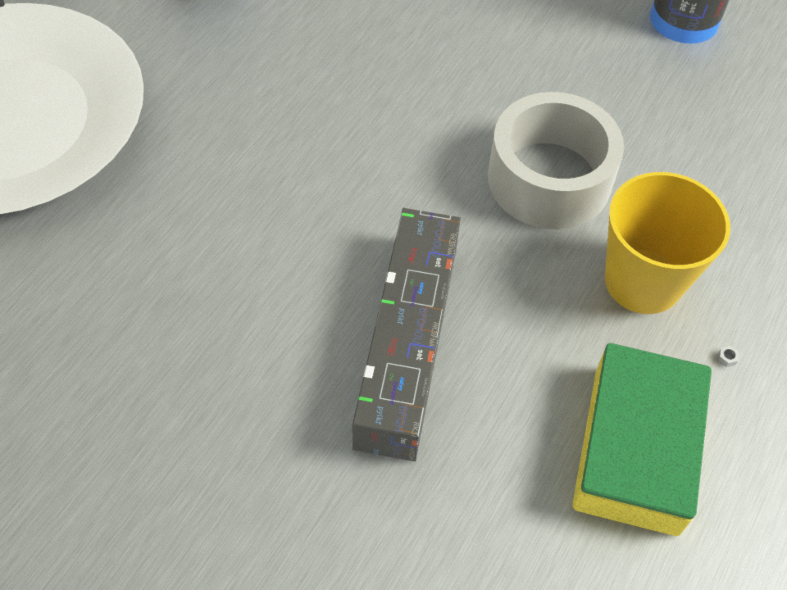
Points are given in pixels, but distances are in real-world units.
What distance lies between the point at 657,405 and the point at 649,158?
248 millimetres

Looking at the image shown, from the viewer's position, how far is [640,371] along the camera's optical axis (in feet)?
2.249

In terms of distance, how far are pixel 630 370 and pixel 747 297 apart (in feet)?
0.461

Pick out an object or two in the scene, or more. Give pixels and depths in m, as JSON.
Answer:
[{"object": "box", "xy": [406, 336], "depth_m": 0.692}, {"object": "nut", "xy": [730, 351], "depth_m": 0.736}]

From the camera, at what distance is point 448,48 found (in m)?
0.897

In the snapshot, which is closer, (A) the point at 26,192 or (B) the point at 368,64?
(A) the point at 26,192

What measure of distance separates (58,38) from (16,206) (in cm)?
18.7

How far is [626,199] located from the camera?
2.396 feet

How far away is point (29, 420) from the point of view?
696mm

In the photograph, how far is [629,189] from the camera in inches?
28.50

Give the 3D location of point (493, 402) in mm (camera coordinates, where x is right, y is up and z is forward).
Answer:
(70, -75, 713)

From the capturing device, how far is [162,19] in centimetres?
90.7

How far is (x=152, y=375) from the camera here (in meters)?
0.717

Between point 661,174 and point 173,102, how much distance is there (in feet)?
1.322

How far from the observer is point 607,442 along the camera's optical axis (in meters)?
0.657

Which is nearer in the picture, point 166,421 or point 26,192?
point 166,421

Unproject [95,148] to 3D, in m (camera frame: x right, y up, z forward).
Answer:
(-0.236, 0.116, 0.809)
